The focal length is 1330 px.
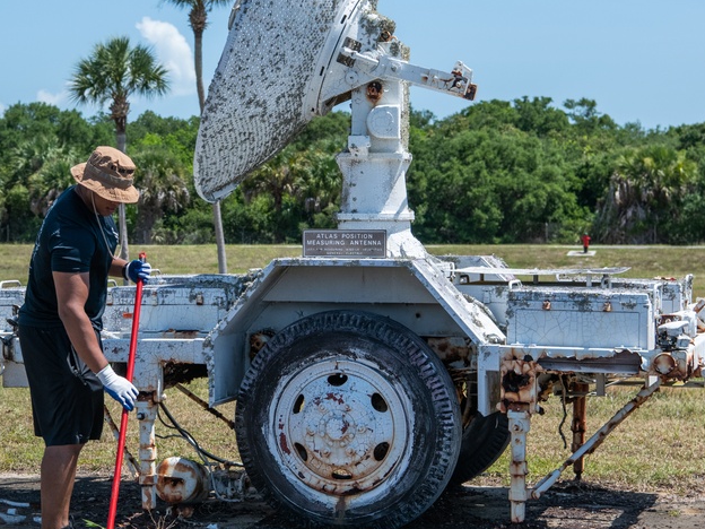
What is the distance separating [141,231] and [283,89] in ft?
157

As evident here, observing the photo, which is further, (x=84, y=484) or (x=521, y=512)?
(x=84, y=484)

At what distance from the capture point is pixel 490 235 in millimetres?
55352

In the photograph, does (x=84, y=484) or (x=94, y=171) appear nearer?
(x=94, y=171)

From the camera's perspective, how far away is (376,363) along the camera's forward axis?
731 cm

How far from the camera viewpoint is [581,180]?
202ft

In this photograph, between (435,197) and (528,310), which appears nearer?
(528,310)

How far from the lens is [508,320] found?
23.7ft

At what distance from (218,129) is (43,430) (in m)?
2.41

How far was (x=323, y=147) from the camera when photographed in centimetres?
5699

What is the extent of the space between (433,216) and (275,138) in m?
48.6

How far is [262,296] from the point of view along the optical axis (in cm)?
776

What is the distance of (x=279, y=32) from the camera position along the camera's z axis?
310 inches

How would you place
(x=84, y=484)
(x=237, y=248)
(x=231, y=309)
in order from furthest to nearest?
(x=237, y=248) → (x=84, y=484) → (x=231, y=309)

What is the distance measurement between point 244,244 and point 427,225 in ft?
34.8

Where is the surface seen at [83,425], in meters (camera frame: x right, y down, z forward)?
(-1.32, 0.79, 6.47)

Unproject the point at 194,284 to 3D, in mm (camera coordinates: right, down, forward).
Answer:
(-958, 120, 8041)

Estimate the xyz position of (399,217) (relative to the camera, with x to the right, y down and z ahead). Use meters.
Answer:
(0.29, -0.29, 8.28)

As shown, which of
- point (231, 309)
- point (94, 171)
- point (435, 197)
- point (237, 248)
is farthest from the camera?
point (435, 197)

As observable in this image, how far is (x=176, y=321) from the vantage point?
8003mm

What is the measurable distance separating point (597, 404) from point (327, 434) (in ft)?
19.3

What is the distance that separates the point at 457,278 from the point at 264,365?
1626 mm

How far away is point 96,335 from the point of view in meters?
6.31
